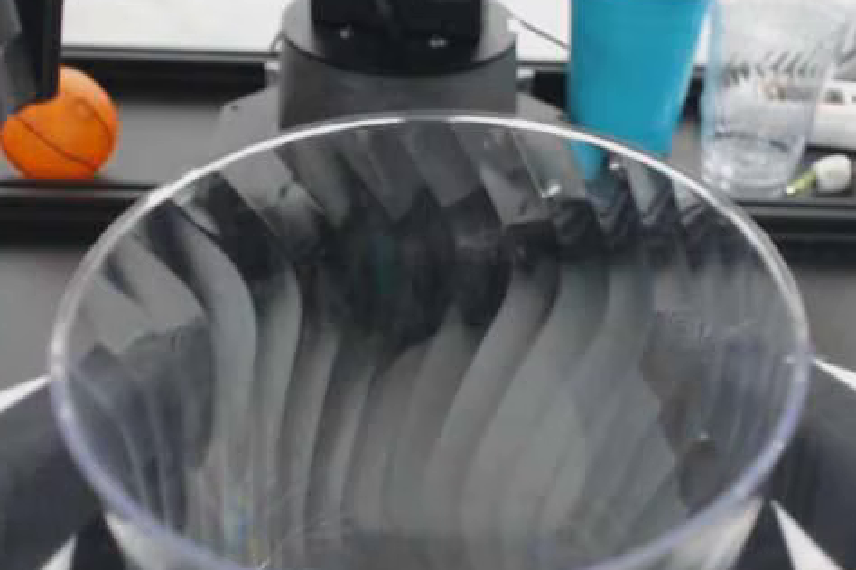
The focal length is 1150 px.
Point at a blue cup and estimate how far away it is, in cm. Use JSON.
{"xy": [636, 33], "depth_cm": 62.1}
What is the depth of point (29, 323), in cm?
52.7
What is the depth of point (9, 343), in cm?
51.5
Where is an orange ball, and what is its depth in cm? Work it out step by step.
Location: (60, 123)
Opposite edges: (22, 175), (105, 92)
Size in the image = √((105 − 22)² + (175 − 92)²) = 117 px
Actual size ≈ 6.2 cm
Distance from the camera = focal length × actual size / size in the image = 1150 × 6.2 / 117 = 60.9 cm
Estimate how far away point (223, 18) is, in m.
0.842
